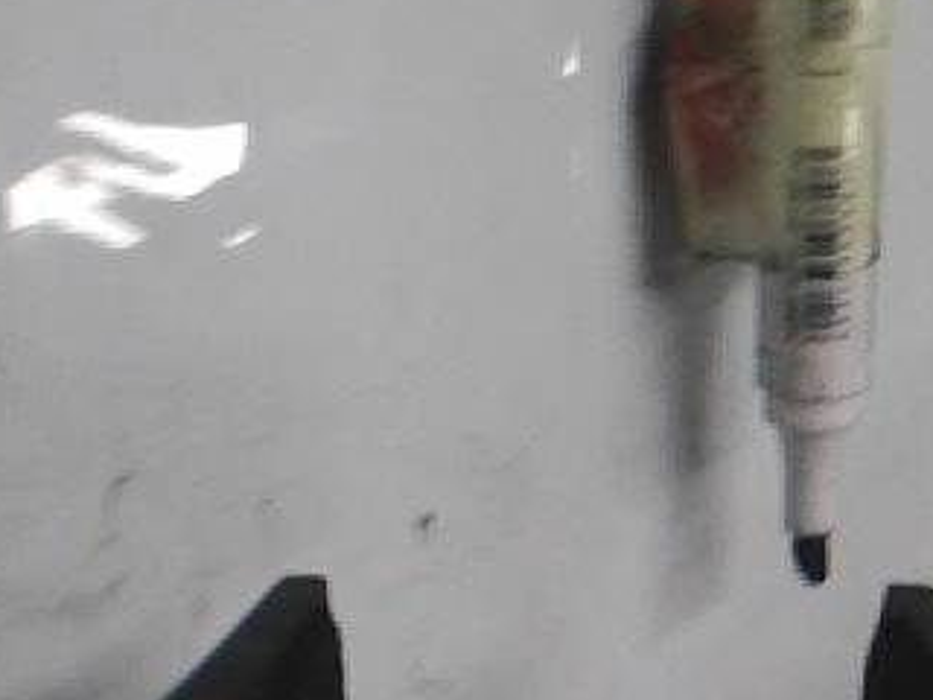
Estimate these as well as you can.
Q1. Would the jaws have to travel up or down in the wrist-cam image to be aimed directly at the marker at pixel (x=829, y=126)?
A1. Up.

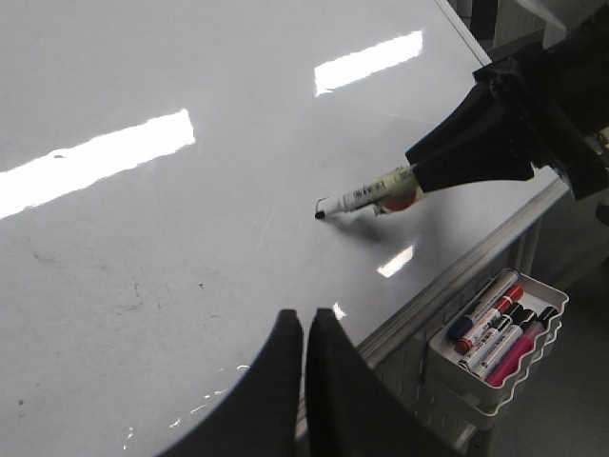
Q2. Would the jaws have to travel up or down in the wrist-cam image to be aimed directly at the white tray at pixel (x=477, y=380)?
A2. Down.

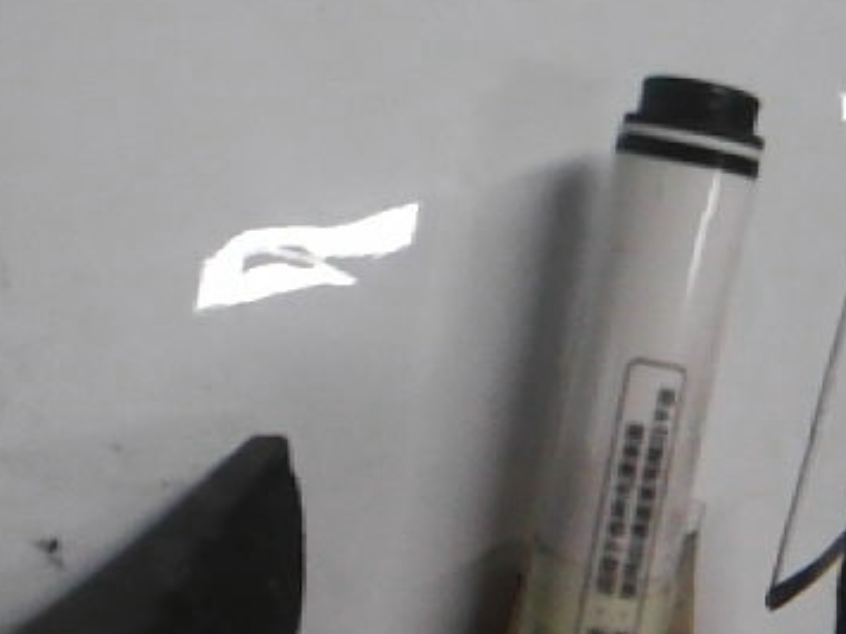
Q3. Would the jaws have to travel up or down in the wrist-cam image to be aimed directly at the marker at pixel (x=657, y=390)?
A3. Up.

